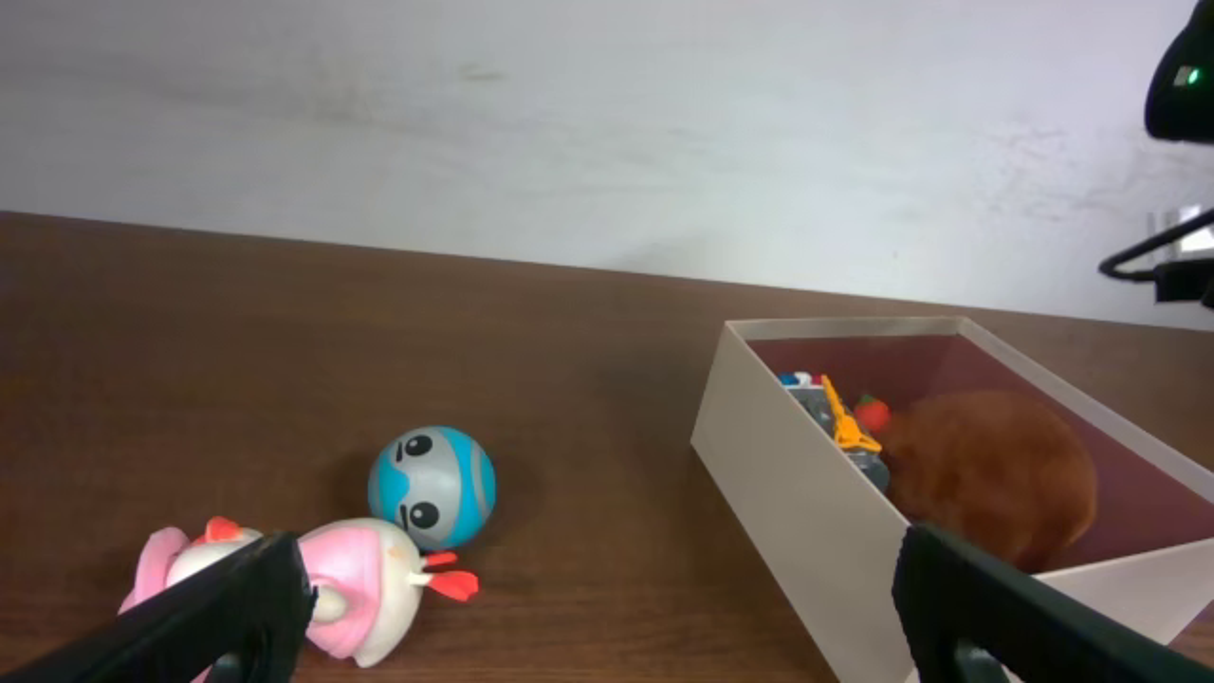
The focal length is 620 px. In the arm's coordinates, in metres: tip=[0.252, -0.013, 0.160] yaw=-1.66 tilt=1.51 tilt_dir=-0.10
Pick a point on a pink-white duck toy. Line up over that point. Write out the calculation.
Pink-white duck toy: at (365, 562)
Where the gripper would land: below the picture
Offset right in the picture: about -0.074 m
Offset up in the picture: about 0.096 m
Picture right, in the arm's axes = (cos(yaw), sin(yaw)) = (cos(-1.66), sin(-1.66)) = (-0.089, -0.996)
Picture up, in the arm's axes = (-sin(yaw), cos(yaw)) = (0.996, -0.089)
Move = offset right * picture right + offset up * picture up = -0.074 * (-0.089, -0.996) + 0.096 * (0.996, -0.089) = (0.102, 0.065) m
Target = tip + move = (0.252, -0.013) + (0.102, 0.065) = (0.354, 0.052) m
Distance to move = sqrt(0.102^2 + 0.065^2) = 0.121 m
Lined up before moving (within 0.02 m)? 0.121 >= 0.02, so no
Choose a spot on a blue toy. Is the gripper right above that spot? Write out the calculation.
Blue toy: at (431, 490)
Where the gripper would land: below the picture
Offset right in the picture: about -0.059 m
Offset up in the picture: about 0.137 m
Picture right, in the arm's axes = (cos(yaw), sin(yaw)) = (cos(-1.66), sin(-1.66)) = (-0.089, -0.996)
Picture up, in the arm's axes = (-sin(yaw), cos(yaw)) = (0.996, -0.089)
Move = offset right * picture right + offset up * picture up = -0.059 * (-0.089, -0.996) + 0.137 * (0.996, -0.089) = (0.142, 0.047) m
Target = tip + move = (0.252, -0.013) + (0.142, 0.047) = (0.394, 0.034) m
Distance to move = sqrt(0.142^2 + 0.047^2) = 0.150 m
Lined up (within 0.02 m)? 0.150 >= 0.02, so no
